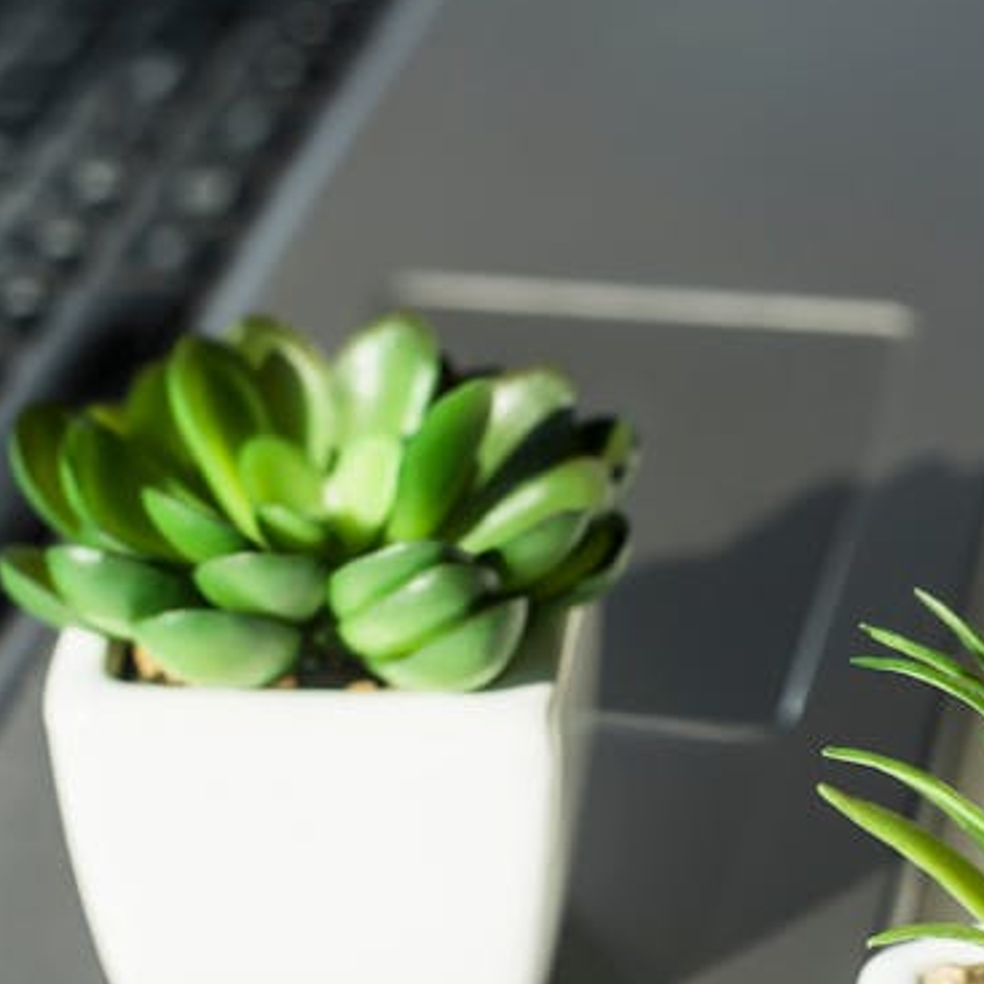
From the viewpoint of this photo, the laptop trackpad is 57.8 cm away.
